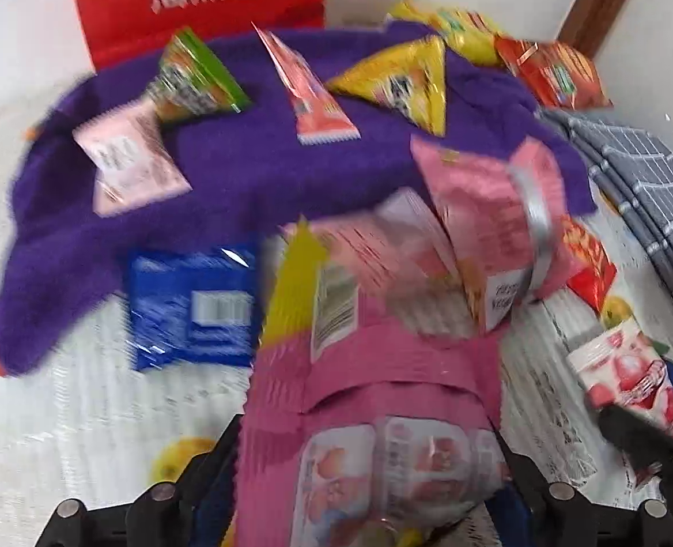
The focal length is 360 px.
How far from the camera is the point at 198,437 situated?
11.7 cm

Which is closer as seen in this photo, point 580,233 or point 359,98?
point 580,233

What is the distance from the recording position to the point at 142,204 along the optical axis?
0.13m

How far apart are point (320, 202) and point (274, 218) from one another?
0.070 ft

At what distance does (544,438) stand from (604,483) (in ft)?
0.15

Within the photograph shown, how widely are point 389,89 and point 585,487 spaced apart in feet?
0.86

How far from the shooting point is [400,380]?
2.98 inches

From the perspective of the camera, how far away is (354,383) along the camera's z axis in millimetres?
77

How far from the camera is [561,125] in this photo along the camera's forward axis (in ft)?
0.87

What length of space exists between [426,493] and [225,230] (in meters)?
0.13

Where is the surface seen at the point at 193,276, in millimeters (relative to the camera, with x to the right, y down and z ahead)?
(-58, 0, 136)

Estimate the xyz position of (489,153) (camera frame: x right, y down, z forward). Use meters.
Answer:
(0.109, -0.091, 0.232)

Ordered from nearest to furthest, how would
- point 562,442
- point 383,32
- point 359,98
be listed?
point 562,442 → point 359,98 → point 383,32

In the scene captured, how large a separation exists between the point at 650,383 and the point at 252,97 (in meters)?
0.31

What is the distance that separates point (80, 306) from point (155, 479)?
0.279ft

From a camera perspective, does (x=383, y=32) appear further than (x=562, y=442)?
Yes

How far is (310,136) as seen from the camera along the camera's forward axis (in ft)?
0.69

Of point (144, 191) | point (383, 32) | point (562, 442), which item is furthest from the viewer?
point (383, 32)

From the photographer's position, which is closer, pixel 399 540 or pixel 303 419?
pixel 303 419

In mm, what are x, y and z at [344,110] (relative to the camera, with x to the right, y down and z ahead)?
(4, -118, 236)

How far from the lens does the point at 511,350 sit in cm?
15.1

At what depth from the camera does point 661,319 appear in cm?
17.8

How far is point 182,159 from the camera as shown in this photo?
0.19 m
